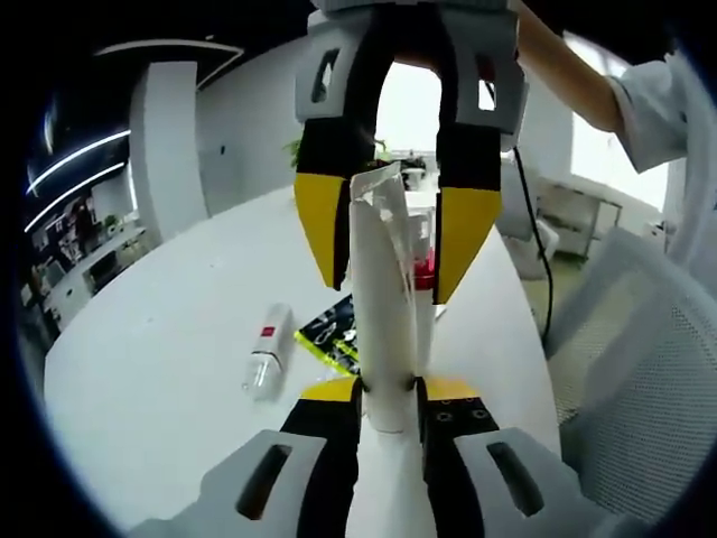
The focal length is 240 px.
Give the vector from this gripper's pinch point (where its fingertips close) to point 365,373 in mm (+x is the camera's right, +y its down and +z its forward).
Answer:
(-5, -4, -17)

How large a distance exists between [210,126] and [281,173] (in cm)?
141.4

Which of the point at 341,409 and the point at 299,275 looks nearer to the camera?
the point at 341,409

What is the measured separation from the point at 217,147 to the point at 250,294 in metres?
3.04

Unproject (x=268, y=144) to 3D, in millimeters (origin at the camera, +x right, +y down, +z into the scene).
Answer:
(-1223, -1434, 2075)

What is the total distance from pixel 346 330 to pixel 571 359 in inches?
10.61

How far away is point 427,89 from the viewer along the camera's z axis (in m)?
1.63

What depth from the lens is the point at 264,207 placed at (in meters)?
0.90

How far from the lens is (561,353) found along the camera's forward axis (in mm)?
209

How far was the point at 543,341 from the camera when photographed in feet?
0.78

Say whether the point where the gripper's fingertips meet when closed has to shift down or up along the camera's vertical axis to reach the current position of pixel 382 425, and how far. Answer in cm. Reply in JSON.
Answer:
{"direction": "down", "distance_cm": 4.6}

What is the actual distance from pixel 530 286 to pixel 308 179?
1824mm

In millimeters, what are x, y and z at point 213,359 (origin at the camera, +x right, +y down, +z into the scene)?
(-204, 101, 223)

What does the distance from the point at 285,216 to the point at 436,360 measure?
68.0 cm

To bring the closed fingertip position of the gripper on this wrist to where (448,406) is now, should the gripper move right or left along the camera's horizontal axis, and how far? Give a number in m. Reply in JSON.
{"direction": "right", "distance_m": 0.028}

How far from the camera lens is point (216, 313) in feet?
0.98

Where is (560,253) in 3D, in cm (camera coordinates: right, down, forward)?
(189.3, -23.5, 196.8)

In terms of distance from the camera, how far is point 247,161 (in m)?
2.20

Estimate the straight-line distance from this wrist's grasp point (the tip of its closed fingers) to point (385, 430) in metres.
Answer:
0.06

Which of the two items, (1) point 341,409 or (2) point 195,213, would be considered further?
(2) point 195,213

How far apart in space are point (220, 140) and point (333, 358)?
320.3cm

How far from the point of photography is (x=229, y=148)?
6.966ft

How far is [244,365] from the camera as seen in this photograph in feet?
0.72

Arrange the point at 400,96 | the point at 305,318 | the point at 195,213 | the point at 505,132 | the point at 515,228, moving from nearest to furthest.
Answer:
the point at 505,132 → the point at 305,318 → the point at 515,228 → the point at 400,96 → the point at 195,213

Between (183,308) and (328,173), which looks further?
(183,308)

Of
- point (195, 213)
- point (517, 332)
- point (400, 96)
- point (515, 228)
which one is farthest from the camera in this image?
point (195, 213)

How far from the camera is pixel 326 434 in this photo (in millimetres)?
62
